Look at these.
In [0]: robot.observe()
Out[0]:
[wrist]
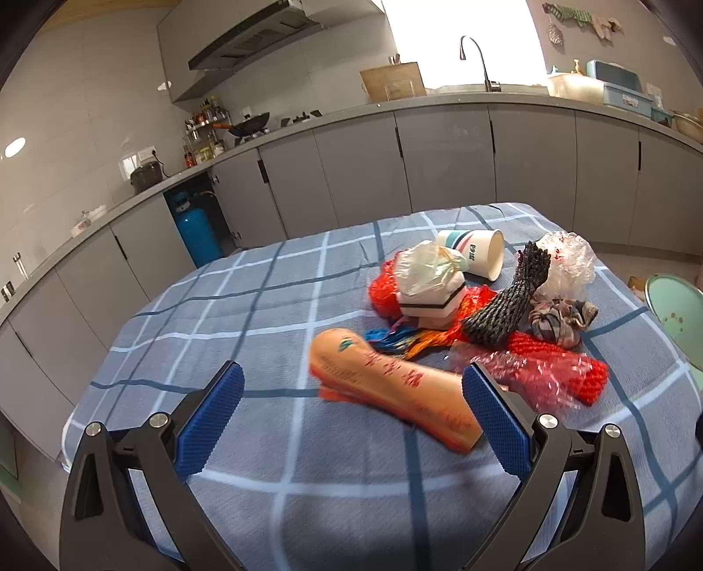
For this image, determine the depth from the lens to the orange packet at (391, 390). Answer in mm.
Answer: 186
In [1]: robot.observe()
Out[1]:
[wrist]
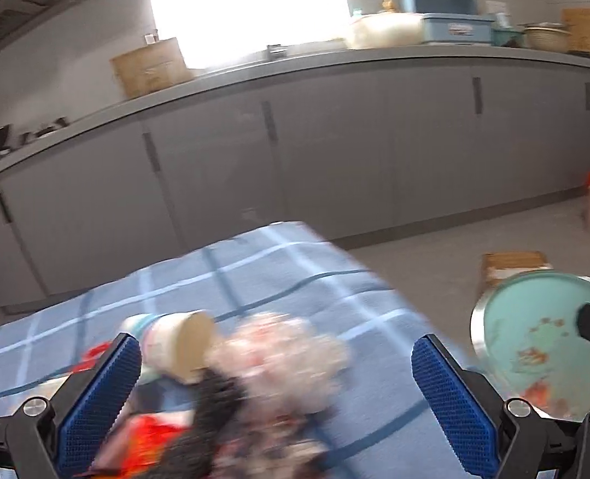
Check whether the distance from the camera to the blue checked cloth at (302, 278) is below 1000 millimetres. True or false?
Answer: true
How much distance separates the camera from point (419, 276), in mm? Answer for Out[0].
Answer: 221
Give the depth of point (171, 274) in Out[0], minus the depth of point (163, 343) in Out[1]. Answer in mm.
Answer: 1090
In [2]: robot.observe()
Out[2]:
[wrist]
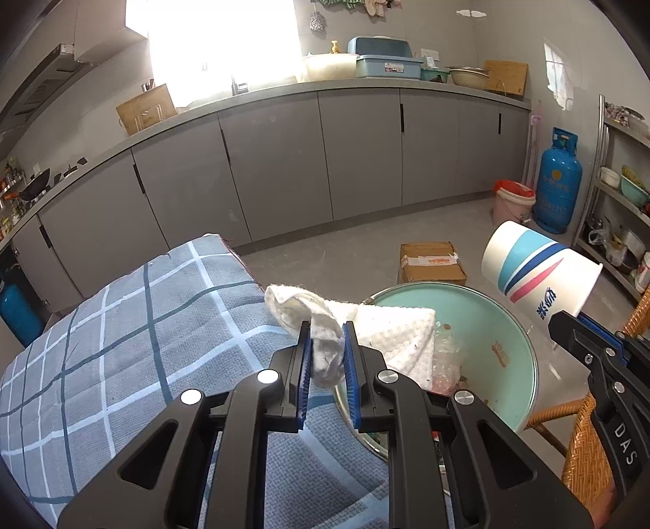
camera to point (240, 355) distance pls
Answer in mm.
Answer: 233
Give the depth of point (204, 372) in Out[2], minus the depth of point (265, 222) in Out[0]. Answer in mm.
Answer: -1457
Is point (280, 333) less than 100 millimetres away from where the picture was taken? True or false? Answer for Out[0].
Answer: false
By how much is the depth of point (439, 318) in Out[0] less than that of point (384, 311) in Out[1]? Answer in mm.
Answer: 71
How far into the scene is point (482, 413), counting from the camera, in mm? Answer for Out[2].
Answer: 55
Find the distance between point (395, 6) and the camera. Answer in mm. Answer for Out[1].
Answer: 1336
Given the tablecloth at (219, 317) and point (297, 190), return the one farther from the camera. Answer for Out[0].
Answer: point (297, 190)
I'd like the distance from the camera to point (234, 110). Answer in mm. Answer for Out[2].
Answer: 828
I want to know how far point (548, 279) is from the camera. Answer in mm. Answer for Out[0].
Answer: 226
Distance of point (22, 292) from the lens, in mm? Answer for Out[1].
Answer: 1294
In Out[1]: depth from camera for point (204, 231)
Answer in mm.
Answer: 1267
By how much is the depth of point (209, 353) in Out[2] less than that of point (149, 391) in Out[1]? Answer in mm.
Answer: 44
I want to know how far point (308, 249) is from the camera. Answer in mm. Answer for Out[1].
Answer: 475
